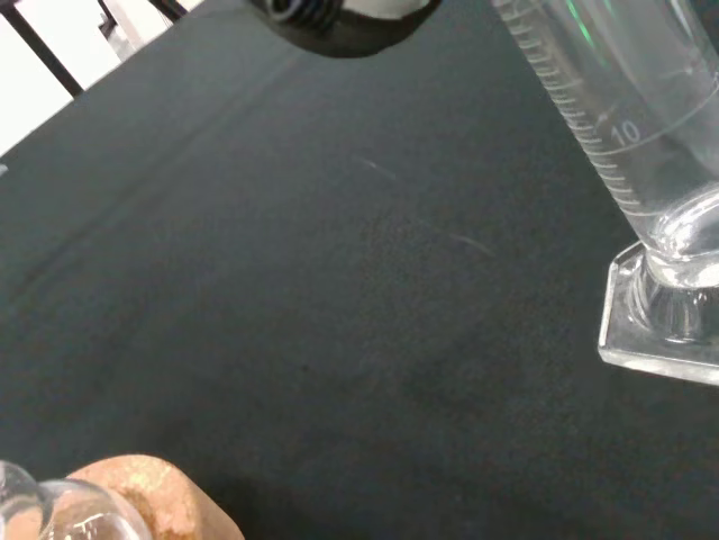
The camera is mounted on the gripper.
More than 8 in between the camera and pixel [221, 333]?
yes
Okay, pixel [665, 280] versus pixel [209, 186]: which one's closer to the camera?
Between pixel [665, 280] and pixel [209, 186], the one more in the foreground is pixel [665, 280].
I need to know which of pixel [415, 152] and pixel [187, 90] is farther from the camera.
When pixel [415, 152] and pixel [187, 90] are compared by camera distance, the farther is pixel [187, 90].
How far away does pixel [218, 307] sit from the point where this was shot?
From the viewpoint of this photo, pixel [218, 307] is 12.0 in away.
How far away from the viewer does pixel [275, 395] sit?
Pixel [275, 395] lies at roughly 9.8 in from the camera.
Can you measure pixel [275, 395] to pixel [218, 307]?
The direct distance between pixel [275, 395] and pixel [218, 307] works out to 2.7 in.
Work out how far pixel [221, 333] is from pixel [209, 186].
distance from pixel [221, 333] to pixel [209, 186] is roughly 5.3 in
